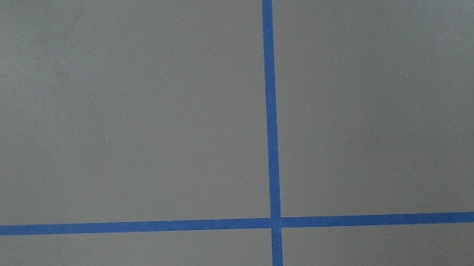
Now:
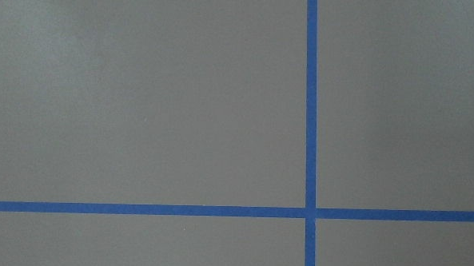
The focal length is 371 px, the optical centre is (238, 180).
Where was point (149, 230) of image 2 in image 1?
[116, 248]
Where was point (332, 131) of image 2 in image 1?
[293, 139]
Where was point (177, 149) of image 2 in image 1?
[140, 166]
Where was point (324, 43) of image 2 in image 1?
[281, 51]
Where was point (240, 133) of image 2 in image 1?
[202, 146]
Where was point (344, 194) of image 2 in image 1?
[309, 202]
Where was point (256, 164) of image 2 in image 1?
[219, 177]
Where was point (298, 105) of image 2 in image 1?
[258, 115]
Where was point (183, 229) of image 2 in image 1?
[150, 246]
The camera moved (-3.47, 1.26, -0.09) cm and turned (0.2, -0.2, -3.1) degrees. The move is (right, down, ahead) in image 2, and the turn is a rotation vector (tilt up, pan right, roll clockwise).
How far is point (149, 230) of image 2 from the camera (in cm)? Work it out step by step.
Same point in image 1: (116, 248)
Lens distortion: small
Corrected for the turn = (116, 248) rotated by (-0.2, 0.2, 3.1) degrees = (114, 243)
Disparity in x = 114 - 149 = -35 px
Pixels from centre = 114 - 238 = -124 px
Depth = (focal length × move right - pixels from centre × move ahead) / disparity = (371 × (-3.47) - (-124) × (-0.09)) / (-35) = (-1287.37 - 11.16) / (-35) = -1298.53 / (-35) = 37.1 cm
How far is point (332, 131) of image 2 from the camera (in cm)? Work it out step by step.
Same point in image 1: (293, 139)
Lens distortion: small
Corrected for the turn = (293, 139) rotated by (-0.2, 0.2, 3.1) degrees = (296, 143)
Disparity in x = 296 - 332 = -36 px
Pixels from centre = 296 - 238 = 58 px
Depth = (focal length × move right - pixels from centre × move ahead) / disparity = (371 × (-3.47) - 58 × (-0.09)) / (-36) = (-1287.37 - (-5.22)) / (-36) = -1282.15 / (-36) = 35.6 cm
